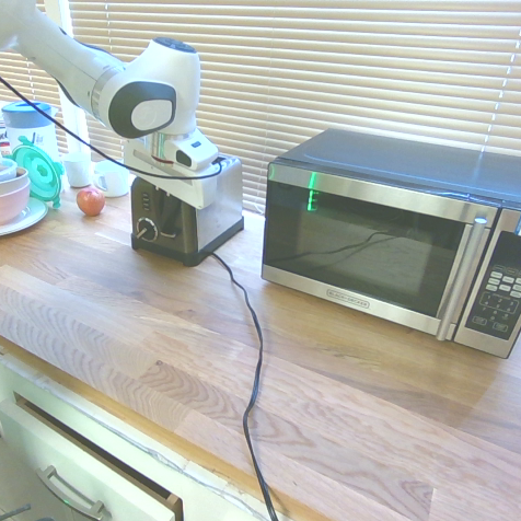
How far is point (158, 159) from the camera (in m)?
0.748
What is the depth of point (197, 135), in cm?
72.9
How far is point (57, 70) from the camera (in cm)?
62.8
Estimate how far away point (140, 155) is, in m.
0.794
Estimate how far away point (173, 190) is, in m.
0.782
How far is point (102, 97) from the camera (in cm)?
60.5
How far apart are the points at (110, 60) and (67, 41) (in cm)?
6.2
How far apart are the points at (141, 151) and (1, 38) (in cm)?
34.4
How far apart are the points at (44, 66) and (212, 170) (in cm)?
28.9
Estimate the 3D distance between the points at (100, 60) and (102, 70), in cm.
2.7
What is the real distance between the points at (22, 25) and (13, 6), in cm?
2.7
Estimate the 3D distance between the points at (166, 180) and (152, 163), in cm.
4.0
